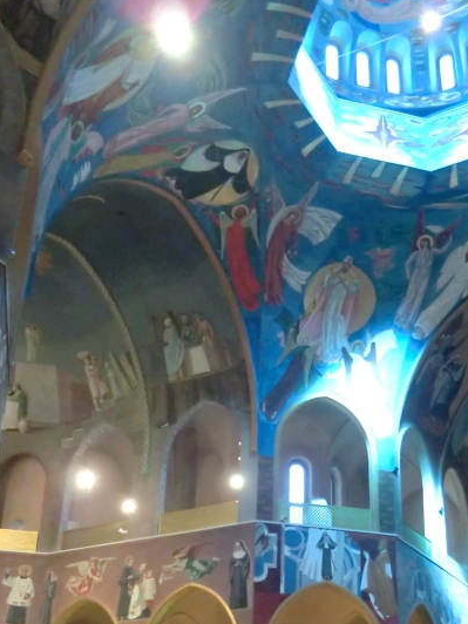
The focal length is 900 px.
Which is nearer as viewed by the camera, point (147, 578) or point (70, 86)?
point (70, 86)

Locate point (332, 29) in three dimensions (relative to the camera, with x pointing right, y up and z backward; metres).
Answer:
(2.24, 6.33, -20.79)

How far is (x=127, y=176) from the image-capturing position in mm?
17997

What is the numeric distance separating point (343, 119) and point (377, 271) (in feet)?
11.6

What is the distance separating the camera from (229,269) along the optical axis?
19.8m

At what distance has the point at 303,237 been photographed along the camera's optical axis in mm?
20364

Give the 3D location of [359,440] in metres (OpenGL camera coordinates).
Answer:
(3.28, -3.36, -23.15)

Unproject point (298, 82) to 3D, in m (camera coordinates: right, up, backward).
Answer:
(1.32, 4.61, -18.59)

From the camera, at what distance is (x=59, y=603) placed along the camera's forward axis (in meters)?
20.6

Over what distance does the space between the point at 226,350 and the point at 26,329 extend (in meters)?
5.21

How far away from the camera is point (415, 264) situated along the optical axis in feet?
69.6

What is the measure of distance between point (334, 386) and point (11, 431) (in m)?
8.28

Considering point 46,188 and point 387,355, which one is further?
point 387,355

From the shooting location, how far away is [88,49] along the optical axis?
13422mm

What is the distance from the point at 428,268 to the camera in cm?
2129

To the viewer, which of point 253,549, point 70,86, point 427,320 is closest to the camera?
point 70,86

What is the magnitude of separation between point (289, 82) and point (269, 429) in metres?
7.34

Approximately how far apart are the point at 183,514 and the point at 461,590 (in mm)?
8487

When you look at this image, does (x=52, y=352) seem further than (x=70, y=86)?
Yes

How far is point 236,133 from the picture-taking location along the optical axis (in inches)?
724

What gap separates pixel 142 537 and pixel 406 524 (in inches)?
252

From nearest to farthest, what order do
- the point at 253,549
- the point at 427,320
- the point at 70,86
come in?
1. the point at 70,86
2. the point at 253,549
3. the point at 427,320

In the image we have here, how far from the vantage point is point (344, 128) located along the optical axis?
2020cm
